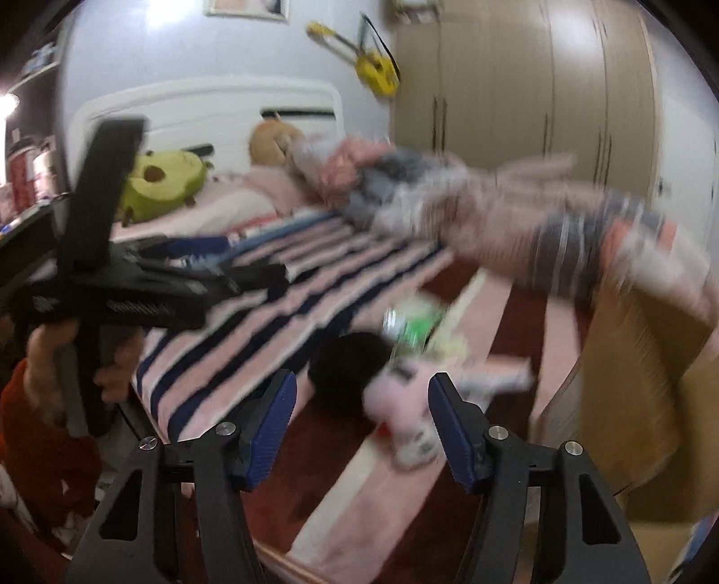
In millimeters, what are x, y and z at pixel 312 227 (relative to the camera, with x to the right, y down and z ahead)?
(-131, -221, 751)

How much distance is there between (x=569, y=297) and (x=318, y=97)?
1.554 meters

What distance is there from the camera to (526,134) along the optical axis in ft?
4.558

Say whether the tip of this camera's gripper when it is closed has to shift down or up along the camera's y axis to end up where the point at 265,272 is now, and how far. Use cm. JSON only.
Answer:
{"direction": "up", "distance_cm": 5.6}

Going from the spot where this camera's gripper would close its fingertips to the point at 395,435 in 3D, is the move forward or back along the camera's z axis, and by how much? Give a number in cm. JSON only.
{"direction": "forward", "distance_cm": 8.5}

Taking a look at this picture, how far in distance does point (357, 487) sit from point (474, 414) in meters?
0.177

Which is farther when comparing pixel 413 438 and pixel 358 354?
pixel 358 354

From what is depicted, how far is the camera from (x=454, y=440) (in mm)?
77

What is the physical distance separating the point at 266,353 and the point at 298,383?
2.80 inches

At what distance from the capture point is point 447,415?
0.086m

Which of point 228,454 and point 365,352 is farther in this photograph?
point 365,352

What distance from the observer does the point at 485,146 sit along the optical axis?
1630 millimetres

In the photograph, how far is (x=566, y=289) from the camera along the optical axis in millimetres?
426

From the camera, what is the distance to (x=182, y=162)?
0.708 m

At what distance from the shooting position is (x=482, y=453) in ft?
0.216

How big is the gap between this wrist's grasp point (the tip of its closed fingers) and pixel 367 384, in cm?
12.6

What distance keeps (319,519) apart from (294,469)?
55 millimetres

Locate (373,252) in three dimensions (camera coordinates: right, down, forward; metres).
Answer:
(0.032, -0.121, 0.614)

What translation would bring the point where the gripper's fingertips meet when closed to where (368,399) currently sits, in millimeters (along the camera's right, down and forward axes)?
(7, 47, 110)

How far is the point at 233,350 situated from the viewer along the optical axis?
1.145 ft

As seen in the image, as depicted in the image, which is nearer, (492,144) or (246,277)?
(246,277)

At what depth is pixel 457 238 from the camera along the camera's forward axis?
62.3cm

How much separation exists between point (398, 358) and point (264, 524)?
20.7cm

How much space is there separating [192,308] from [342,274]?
1.390ft

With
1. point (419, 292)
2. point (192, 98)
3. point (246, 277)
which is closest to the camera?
point (246, 277)

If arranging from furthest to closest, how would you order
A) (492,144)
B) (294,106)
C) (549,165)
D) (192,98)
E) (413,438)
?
(492,144) → (294,106) → (192,98) → (549,165) → (413,438)

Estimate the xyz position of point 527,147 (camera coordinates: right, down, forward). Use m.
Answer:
(1.180, -1.121, 1.438)
